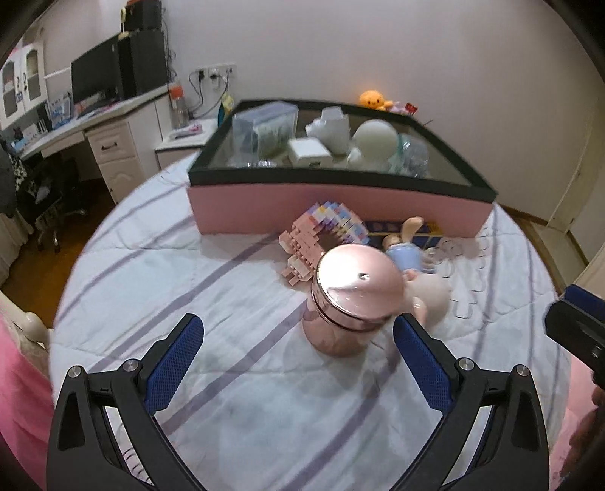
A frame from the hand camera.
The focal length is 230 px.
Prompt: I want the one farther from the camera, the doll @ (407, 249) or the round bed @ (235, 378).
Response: My answer is the doll.

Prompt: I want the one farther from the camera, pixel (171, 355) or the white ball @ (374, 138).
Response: My answer is the white ball @ (374, 138).

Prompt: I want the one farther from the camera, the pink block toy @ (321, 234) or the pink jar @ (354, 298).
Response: My answer is the pink block toy.

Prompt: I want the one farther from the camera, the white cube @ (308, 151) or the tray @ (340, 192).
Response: My answer is the white cube.

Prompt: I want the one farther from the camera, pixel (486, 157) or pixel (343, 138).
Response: My answer is pixel (486, 157).

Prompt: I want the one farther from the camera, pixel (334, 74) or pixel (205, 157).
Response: My answer is pixel (334, 74).

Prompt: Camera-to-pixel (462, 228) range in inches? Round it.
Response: Around 8 inches.

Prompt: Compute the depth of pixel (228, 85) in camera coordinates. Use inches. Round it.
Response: It's roughly 41 inches from the lens.

